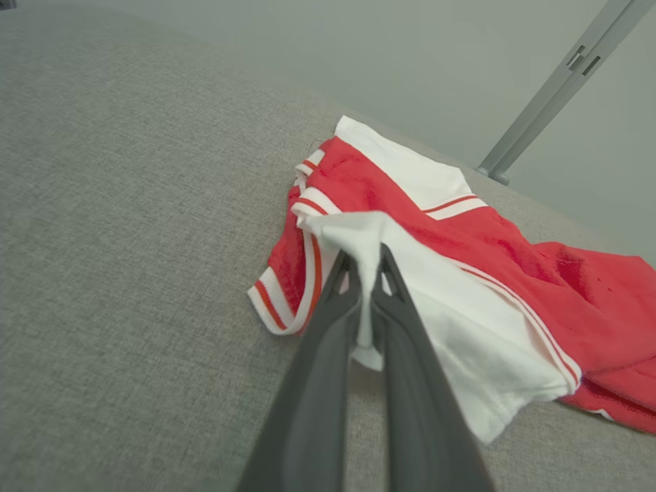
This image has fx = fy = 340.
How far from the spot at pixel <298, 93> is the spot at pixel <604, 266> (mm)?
320 millimetres
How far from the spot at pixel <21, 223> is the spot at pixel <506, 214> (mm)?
330 millimetres
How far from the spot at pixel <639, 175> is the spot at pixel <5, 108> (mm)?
906 millimetres
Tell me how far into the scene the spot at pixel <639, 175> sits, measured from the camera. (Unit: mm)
606 millimetres
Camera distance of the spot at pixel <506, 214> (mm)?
296 millimetres
